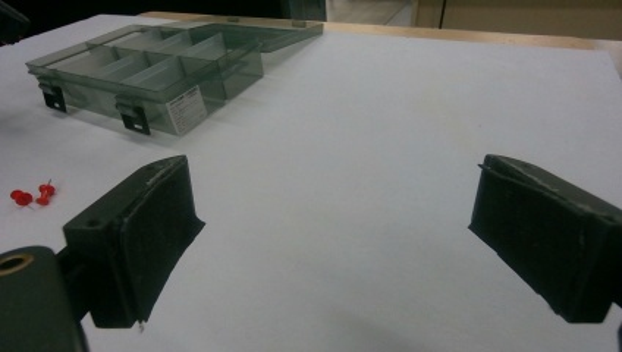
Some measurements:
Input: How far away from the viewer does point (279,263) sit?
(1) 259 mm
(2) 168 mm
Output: (2)
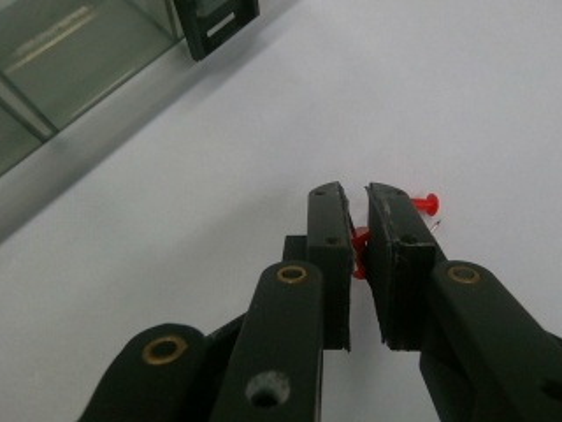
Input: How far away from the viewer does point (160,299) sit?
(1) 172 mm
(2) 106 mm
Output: (2)
